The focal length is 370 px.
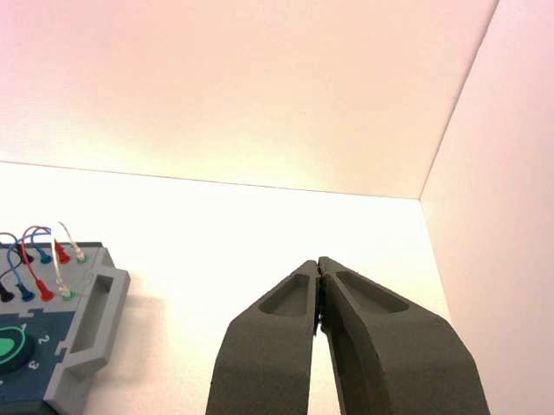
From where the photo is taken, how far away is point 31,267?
1.631 feet

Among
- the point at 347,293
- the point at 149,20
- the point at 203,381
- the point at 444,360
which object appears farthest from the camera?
the point at 149,20

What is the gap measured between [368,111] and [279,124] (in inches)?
6.31

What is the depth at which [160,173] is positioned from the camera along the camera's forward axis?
0.77 m

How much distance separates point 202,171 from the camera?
2.472 ft

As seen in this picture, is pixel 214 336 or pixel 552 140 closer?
pixel 552 140

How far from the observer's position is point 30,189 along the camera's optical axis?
0.73 meters

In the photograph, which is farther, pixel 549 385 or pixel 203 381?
pixel 203 381

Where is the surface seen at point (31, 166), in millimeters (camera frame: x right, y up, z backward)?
(-506, 85, -784)

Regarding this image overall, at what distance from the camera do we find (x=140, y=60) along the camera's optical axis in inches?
24.04

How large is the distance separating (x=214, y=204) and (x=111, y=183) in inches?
8.61

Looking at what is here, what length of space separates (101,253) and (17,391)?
0.586 feet

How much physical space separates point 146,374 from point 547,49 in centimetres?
62.9

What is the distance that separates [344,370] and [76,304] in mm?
441

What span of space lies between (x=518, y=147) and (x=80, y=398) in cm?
61.3

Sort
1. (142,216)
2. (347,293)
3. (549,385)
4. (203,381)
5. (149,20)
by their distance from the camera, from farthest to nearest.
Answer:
(142,216) > (149,20) > (203,381) > (549,385) > (347,293)

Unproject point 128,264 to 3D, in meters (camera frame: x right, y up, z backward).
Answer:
(-0.238, -0.093, -0.606)

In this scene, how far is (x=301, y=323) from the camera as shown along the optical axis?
0.08 metres

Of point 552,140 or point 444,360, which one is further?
point 552,140

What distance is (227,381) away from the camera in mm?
70

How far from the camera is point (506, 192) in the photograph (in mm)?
463

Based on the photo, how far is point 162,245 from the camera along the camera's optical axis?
637mm

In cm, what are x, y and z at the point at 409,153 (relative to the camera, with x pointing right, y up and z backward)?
(25.3, 10.4, -69.1)
